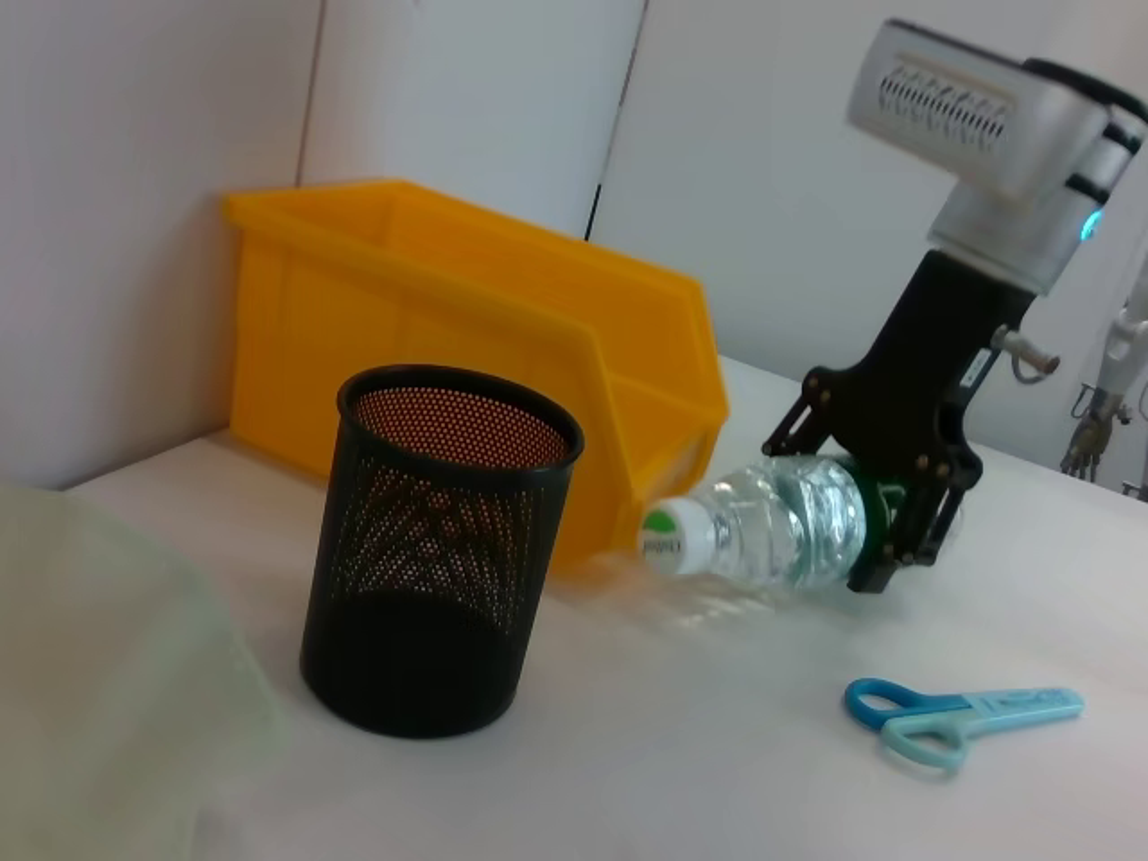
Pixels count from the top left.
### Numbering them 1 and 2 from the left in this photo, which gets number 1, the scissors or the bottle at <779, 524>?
The bottle.

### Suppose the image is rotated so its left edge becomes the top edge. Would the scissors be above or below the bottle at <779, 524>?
Below.

